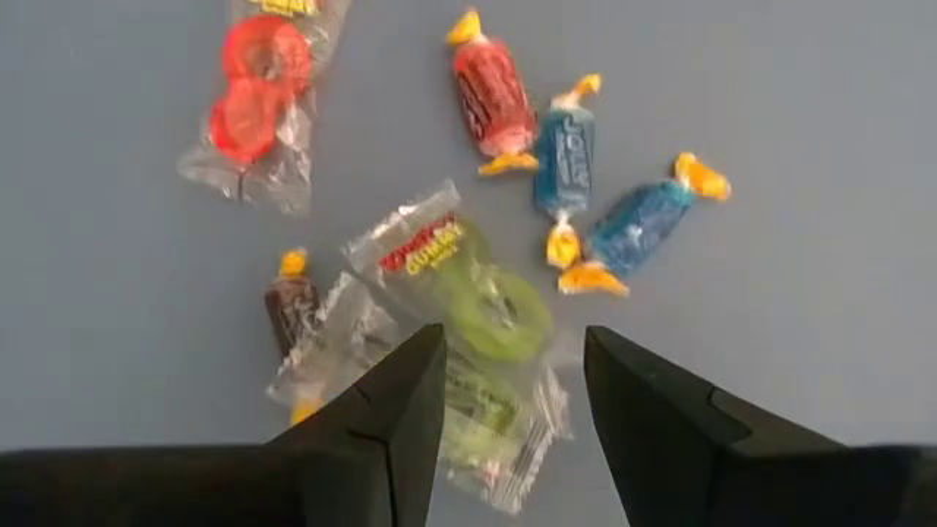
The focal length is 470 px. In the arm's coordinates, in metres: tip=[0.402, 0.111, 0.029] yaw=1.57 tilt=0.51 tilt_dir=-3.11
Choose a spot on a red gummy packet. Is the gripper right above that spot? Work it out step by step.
Red gummy packet: pixel (258, 95)
Going straight down, the gripper lands at: (510, 345)
Error right in the image ≈ -0.076 m
Error up in the image ≈ 0.074 m
Image right, in the arm's axes = (cos(yaw), sin(yaw)) = (cos(1.57), sin(1.57)) = (0.001, 1.000)
Image up, in the arm's axes = (-sin(yaw), cos(yaw)) = (-1.000, 0.001)
Move = error right · image right + error up · image up = -0.076 · (0.001, 1.000) + 0.074 · (-1.000, 0.001) = (-0.074, -0.076) m
Target = tip + move = (0.402, 0.111) + (-0.074, -0.076) = (0.328, 0.035) m
Length of the move = √((-0.074)² + (-0.076)²) = 0.106 m
Lined up (within 0.02 m)? 0.106 ≥ 0.02, so no
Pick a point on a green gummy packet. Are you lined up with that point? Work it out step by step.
Green gummy packet: pixel (472, 311)
Going straight down, the gripper lands at: (510, 345)
Error right in the image ≈ -0.011 m
Error up in the image ≈ 0.010 m
Image right, in the arm's axes = (cos(yaw), sin(yaw)) = (cos(1.57), sin(1.57)) = (0.001, 1.000)
Image up, in the arm's axes = (-sin(yaw), cos(yaw)) = (-1.000, 0.001)
Move = error right · image right + error up · image up = -0.011 · (0.001, 1.000) + 0.010 · (-1.000, 0.001) = (-0.010, -0.011) m
Target = tip + move = (0.402, 0.111) + (-0.010, -0.011) = (0.392, 0.100) m
Length of the move = √((-0.010)² + (-0.011)²) = 0.015 m
Lined up (within 0.02 m)? 0.015 < 0.02, so yes
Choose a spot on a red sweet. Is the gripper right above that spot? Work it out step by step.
Red sweet: pixel (491, 95)
Going straight down, the gripper lands at: (510, 345)
Error right in the image ≈ -0.006 m
Error up in the image ≈ 0.074 m
Image right, in the arm's axes = (cos(yaw), sin(yaw)) = (cos(1.57), sin(1.57)) = (0.001, 1.000)
Image up, in the arm's axes = (-sin(yaw), cos(yaw)) = (-1.000, 0.001)
Move = error right · image right + error up · image up = -0.006 · (0.001, 1.000) + 0.074 · (-1.000, 0.001) = (-0.074, -0.006) m
Target = tip + move = (0.402, 0.111) + (-0.074, -0.006) = (0.328, 0.105) m
Length of the move = √((-0.074)² + (-0.006)²) = 0.074 m
Lined up (within 0.02 m)? 0.074 ≥ 0.02, so no
